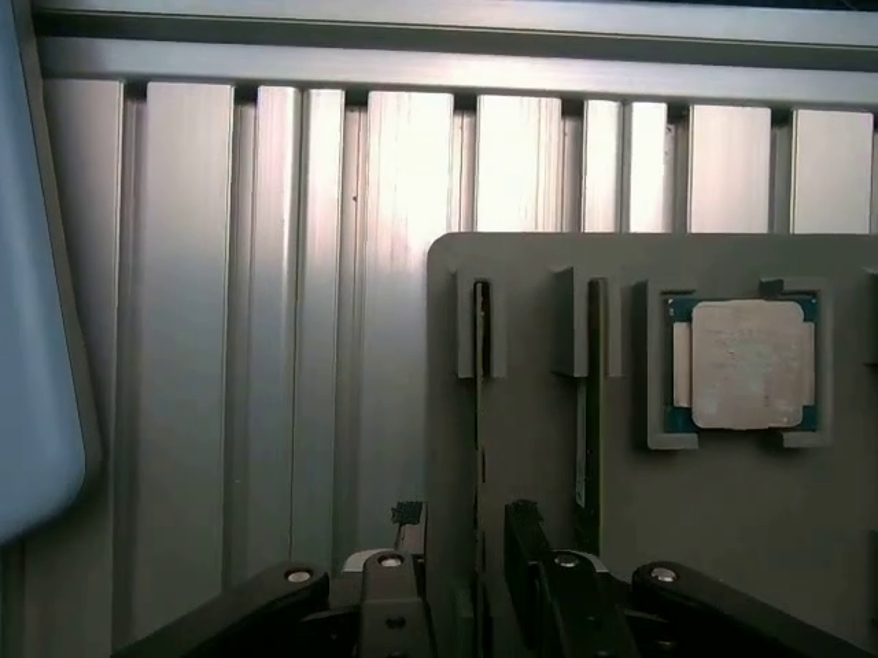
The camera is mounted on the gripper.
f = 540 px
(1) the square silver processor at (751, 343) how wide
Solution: roughly 0.043 m
